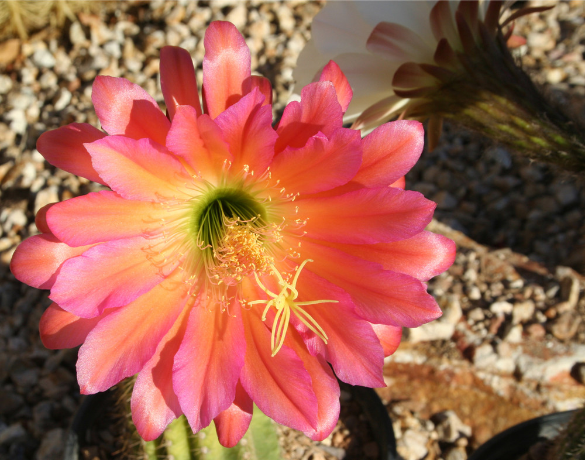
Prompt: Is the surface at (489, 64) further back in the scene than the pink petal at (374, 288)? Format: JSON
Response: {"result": true}

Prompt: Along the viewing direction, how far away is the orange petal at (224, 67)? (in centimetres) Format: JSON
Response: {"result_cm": 25.8}

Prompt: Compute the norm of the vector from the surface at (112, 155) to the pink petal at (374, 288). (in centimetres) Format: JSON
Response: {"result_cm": 9.3}

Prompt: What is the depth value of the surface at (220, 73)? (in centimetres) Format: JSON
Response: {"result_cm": 25.8}

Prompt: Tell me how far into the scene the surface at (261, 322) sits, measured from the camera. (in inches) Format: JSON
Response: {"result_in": 10.7}

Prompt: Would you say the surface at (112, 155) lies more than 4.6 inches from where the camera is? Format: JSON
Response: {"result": true}

